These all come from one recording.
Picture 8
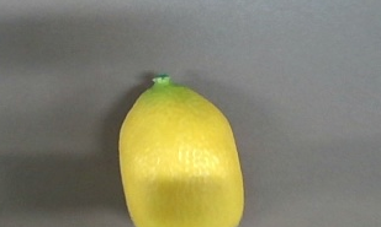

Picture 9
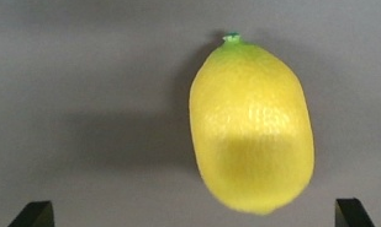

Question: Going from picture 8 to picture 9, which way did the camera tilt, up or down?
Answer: down

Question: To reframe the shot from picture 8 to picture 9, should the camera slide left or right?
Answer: left

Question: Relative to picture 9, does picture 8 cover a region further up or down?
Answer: up

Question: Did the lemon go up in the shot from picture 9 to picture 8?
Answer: no

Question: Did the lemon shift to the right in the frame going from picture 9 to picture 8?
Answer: no

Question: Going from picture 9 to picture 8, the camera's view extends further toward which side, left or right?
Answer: right

